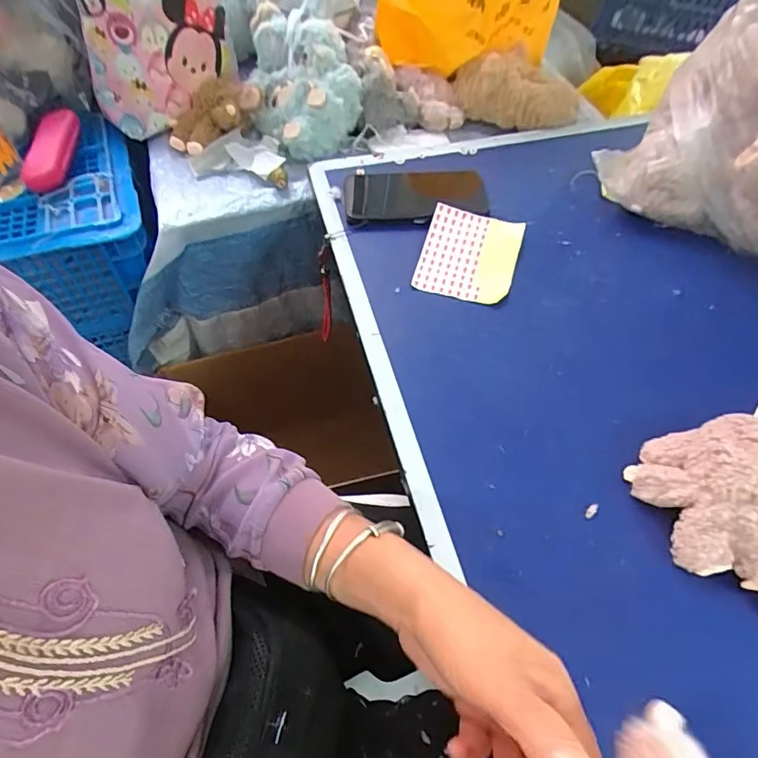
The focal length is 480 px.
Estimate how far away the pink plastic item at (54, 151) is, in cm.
62.4
